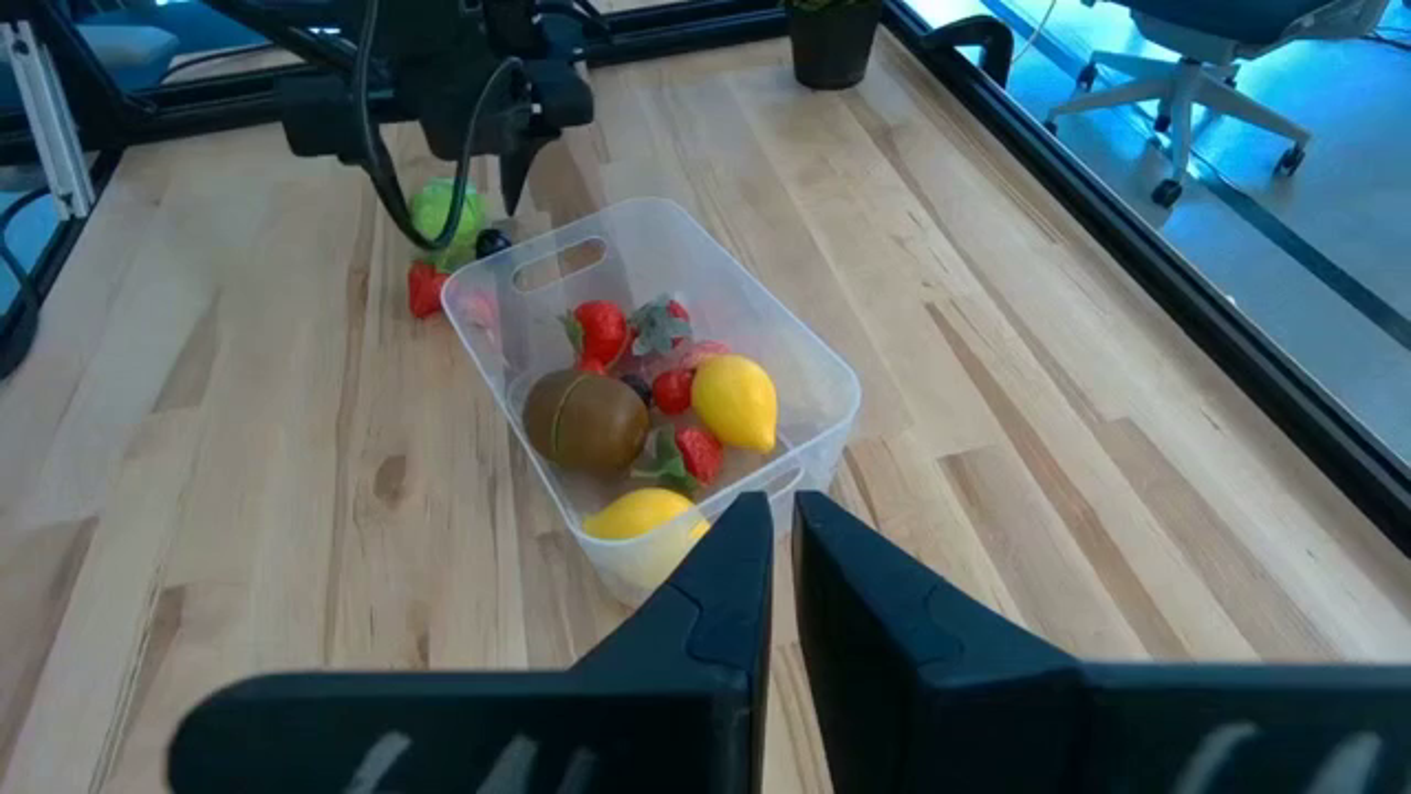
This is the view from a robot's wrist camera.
Set the gripper width for the yellow lemon near (733, 387): how wide is it in mm? Digits only.
39
Tell me the width of the brown kiwi-like fruit near (585, 411) in the real world. Use mm. Digits only.
66
depth of the brown kiwi-like fruit near (585, 411)
Use mm. Digits only.
356
How far back from the lens is the yellow lemon near (733, 387) in mm? Digits only.
331
